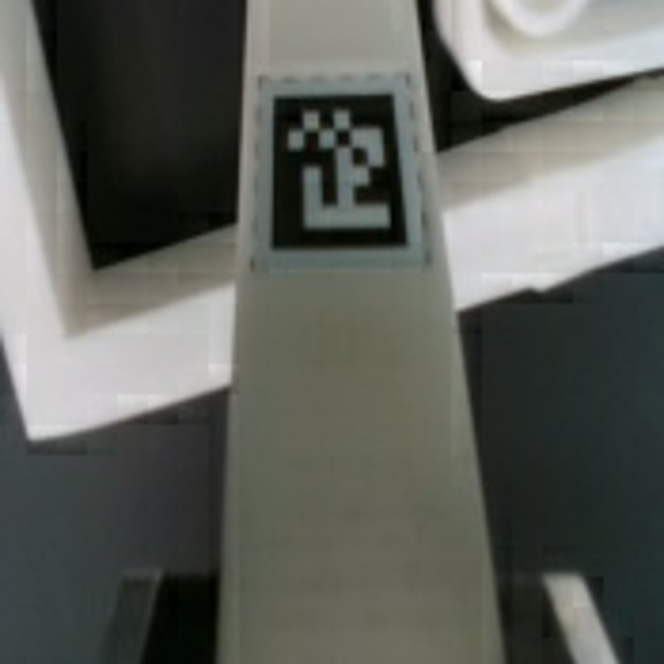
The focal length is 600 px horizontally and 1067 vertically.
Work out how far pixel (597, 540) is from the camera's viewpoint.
Around 0.266 m.
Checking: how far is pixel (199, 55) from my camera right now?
Around 0.201 m.
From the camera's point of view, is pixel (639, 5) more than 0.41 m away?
No.
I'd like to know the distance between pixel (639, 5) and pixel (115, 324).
Around 0.180 m.
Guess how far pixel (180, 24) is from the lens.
Around 0.198 m.
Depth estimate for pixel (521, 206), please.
Around 0.192 m.
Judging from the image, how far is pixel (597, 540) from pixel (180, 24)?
Around 0.209 m.
